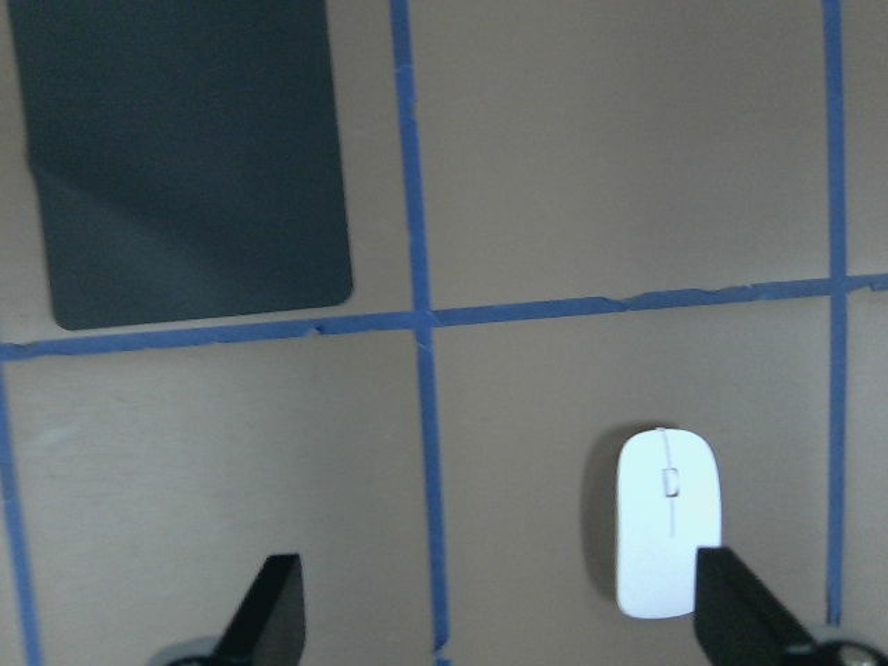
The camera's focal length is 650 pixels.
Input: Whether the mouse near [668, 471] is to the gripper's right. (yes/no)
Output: yes
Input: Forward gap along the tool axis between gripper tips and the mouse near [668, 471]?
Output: 20.6 cm
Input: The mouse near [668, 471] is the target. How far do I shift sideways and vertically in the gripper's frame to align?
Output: right 11.4 cm, down 4.4 cm
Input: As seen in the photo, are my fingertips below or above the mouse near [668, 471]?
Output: below
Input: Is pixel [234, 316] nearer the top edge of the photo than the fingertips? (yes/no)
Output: yes
